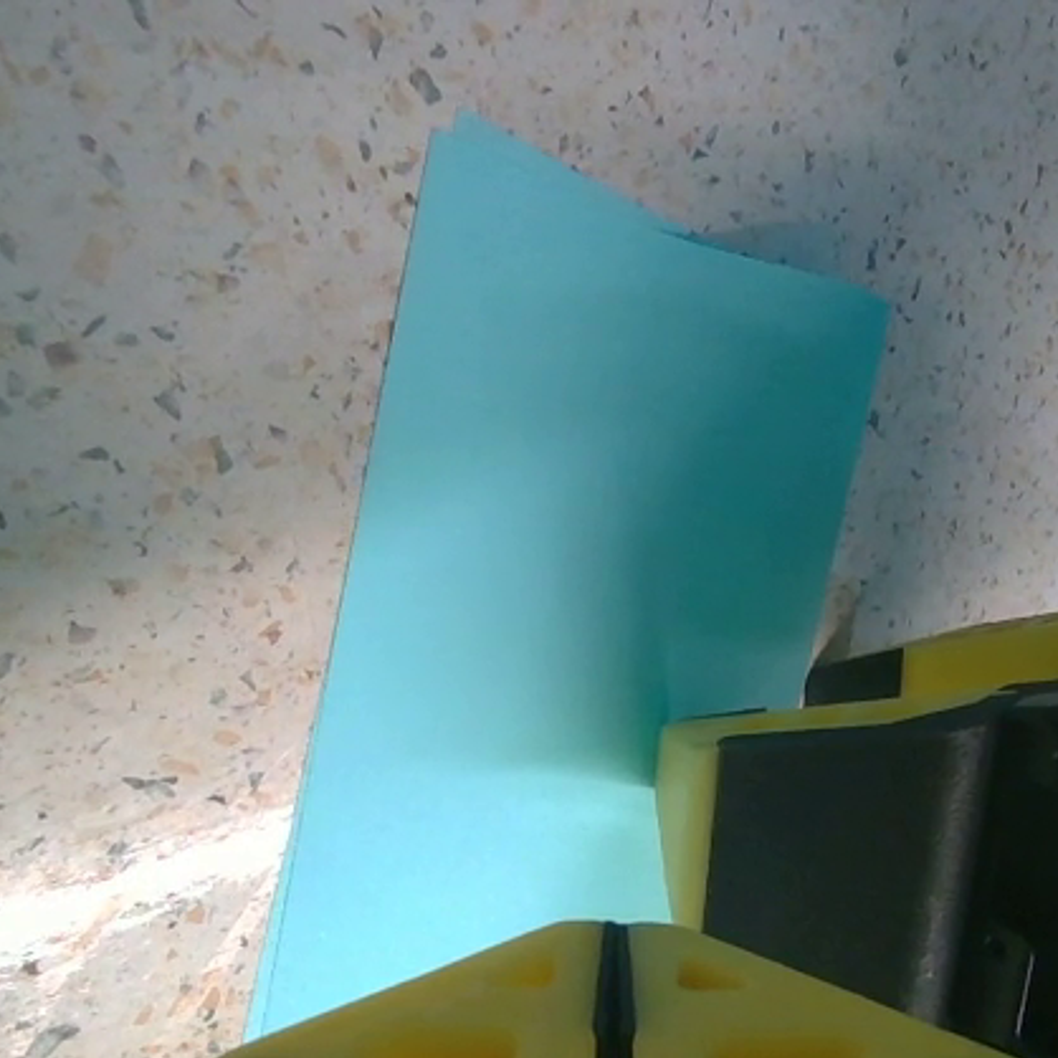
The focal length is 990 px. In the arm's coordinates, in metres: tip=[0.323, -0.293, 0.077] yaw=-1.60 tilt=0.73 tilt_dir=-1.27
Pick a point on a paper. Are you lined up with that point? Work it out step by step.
Paper: at (621, 416)
Going straight down, the gripper lands at: (324, 754)
Gap right in the image ~ 0.055 m
Gap up in the image ~ 0.046 m
Image right, in the arm's axes = (cos(yaw), sin(yaw)) = (cos(-1.60), sin(-1.60)) = (-0.029, -1.000)
Image up, in the arm's axes = (-sin(yaw), cos(yaw)) = (1.000, -0.029)
Move = gap right * image right + gap up * image up = 0.055 * (-0.029, -1.000) + 0.046 * (1.000, -0.029) = (0.044, -0.056) m
Goal = tip + move = (0.323, -0.293) + (0.044, -0.056) = (0.367, -0.349) m
Length of the move = sqrt(0.044**2 + (-0.056)**2) = 0.071 m
Lined up (within 0.02 m)? 0.071 >= 0.02, so no
